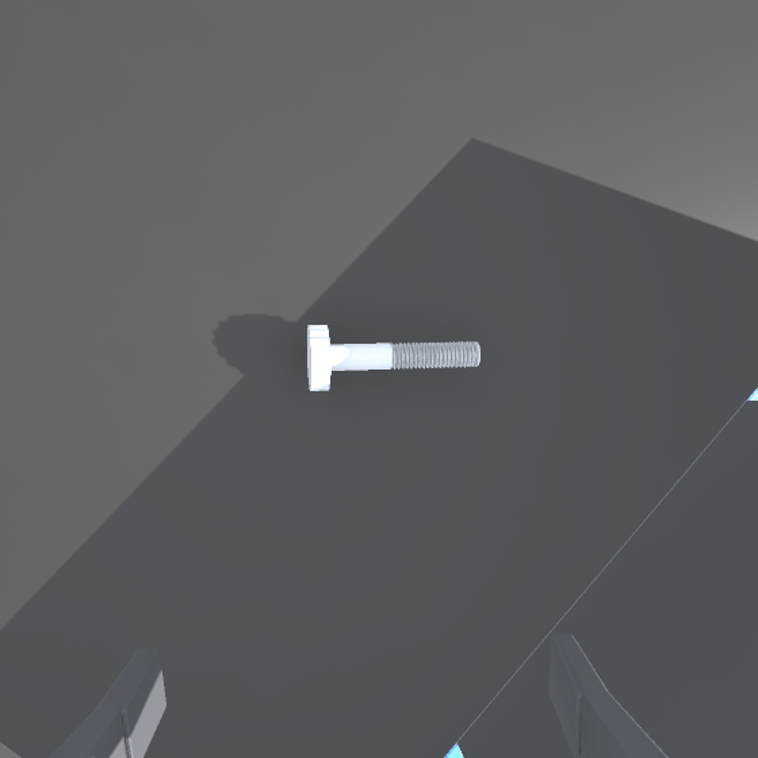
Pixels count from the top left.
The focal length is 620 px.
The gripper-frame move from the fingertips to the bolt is 0.7 cm to the right, 6.7 cm up and 11.6 cm forward.
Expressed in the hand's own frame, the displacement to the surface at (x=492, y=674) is 6.3 cm to the right, 9.3 cm down and 11.7 cm forward.
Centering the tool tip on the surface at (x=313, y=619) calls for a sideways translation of 2.4 cm to the left.
